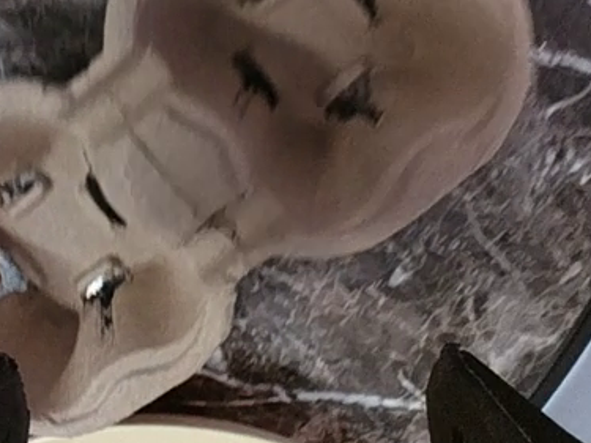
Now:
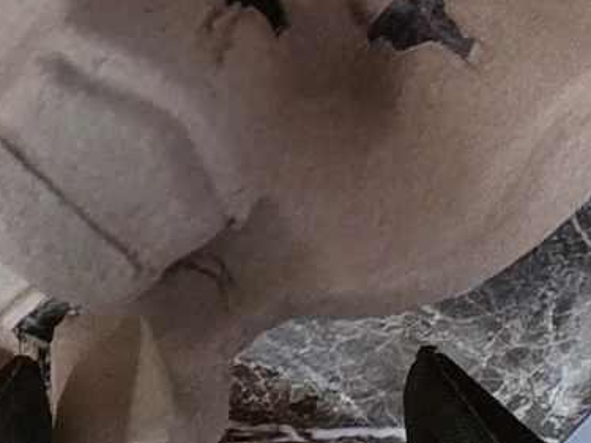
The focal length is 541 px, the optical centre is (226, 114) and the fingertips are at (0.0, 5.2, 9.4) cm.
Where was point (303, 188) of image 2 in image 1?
[281, 190]
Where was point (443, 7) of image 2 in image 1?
[370, 93]
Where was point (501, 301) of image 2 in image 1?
[430, 291]
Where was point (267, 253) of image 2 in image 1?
[264, 222]
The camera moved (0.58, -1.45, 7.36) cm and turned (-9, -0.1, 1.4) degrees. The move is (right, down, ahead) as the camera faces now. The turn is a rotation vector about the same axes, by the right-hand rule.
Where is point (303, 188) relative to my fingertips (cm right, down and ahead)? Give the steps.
Same point in image 1: (281, 190)
Lens distortion: small
With the camera's turn undone = (281, 190) rotated by (9, 0.1, -1.4) degrees = (282, 103)
Disparity in y = 103 − 188 = -85 px
Pixels from centre = 103 − 114 = -11 px
Depth = (focal length × move down − pixels from centre × move ahead) ÷ disparity = (541 × (-1.45) − (-11) × 7.36) ÷ (-85) = (-784.45 − (-80.96)) ÷ (-85) = -703.49 ÷ (-85) = 8.3 cm
Right of the camera = (x − centre x) × depth ÷ focal length = (303 − 226) × 8.3 ÷ 541 = 1.2 cm
Down from the camera = (y − centre y) × depth ÷ focal length = (188 − 114) × 8.3 ÷ 541 = 1.1 cm
From the fingertips = (right, down, depth) − fingertips = (1.2, 1.1, 8.3) − (0.0, 5.2, 9.4) = (1.2, -4.1, -1.1) cm
Would closing now pinch that exact spot? no
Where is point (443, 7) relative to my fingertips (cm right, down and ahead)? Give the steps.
Same point in image 1: (370, 93)
Lens distortion: too large to triangulate
Depth by eye ≈ 9.6 cm
Right of the camera ≈ 4.1 cm
Down from the camera ≈ -2.1 cm
From the fingertips = (right, down, depth) − fingertips = (4.1, -2.1, 9.6) − (0.0, 5.2, 9.4) = (4.1, -7.3, 0.2) cm
Would closing now pinch that exact spot? no
